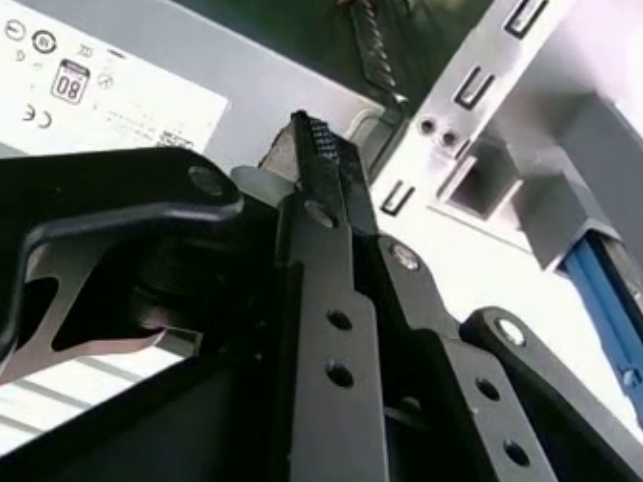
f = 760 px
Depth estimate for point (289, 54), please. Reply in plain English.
Point (289, 54) is at a depth of 20.7cm.
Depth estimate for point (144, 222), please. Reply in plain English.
Point (144, 222) is at a depth of 9.8cm.
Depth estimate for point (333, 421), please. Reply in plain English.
Point (333, 421) is at a depth of 7.7cm.
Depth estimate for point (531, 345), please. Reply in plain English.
Point (531, 345) is at a depth of 11.7cm.
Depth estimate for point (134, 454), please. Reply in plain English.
Point (134, 454) is at a depth of 7.1cm.
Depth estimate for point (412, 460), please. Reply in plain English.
Point (412, 460) is at a depth of 8.8cm.
